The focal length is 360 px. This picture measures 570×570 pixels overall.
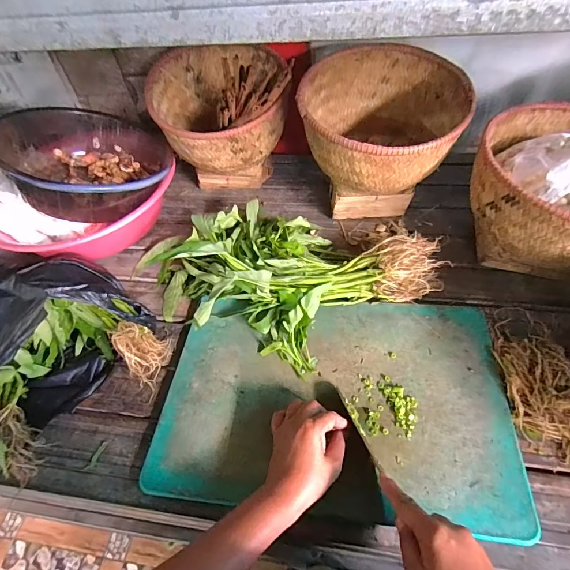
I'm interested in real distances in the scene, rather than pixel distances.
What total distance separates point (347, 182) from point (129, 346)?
1.377ft

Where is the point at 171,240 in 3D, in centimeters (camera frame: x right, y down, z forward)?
(-22.2, -8.8, 71.4)

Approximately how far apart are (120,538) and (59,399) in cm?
96.5

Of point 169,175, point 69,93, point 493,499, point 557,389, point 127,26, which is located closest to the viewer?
point 127,26

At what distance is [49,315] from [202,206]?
391mm

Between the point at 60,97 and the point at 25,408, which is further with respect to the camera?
the point at 60,97

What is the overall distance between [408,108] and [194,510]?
2.427 ft

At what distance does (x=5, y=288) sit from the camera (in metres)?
0.504

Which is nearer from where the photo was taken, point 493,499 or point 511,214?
point 493,499

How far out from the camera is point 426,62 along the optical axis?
631 mm

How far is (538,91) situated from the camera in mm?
761

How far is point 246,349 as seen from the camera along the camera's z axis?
54.3 centimetres

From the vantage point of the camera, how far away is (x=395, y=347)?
52.7cm

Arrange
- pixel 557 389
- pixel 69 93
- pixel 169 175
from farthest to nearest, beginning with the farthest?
pixel 69 93
pixel 169 175
pixel 557 389

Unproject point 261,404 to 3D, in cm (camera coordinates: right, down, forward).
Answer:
(-3.2, 15.9, 48.4)

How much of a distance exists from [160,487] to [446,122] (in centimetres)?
70.4

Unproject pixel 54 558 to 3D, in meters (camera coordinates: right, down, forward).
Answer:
(-0.742, 0.882, 1.173)

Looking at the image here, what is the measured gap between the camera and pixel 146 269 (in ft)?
2.200

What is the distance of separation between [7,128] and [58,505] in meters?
1.006

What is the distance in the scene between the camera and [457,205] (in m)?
0.729

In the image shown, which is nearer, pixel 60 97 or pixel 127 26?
pixel 127 26

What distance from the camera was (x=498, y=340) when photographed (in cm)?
52.1

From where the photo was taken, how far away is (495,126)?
58.0 centimetres
